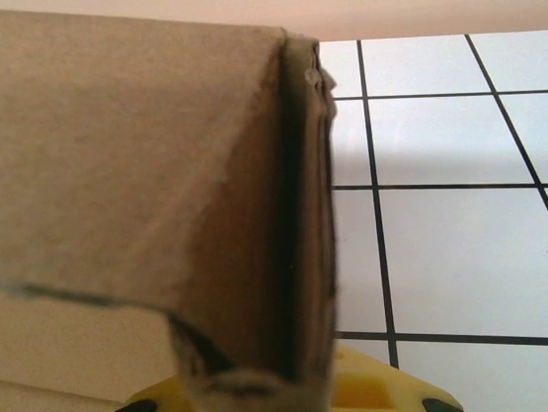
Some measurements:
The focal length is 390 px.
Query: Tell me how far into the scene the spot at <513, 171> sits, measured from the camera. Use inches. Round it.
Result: 10 inches
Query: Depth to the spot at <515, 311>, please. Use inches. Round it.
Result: 7 inches
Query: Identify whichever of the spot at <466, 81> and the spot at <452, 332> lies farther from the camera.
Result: the spot at <466, 81>
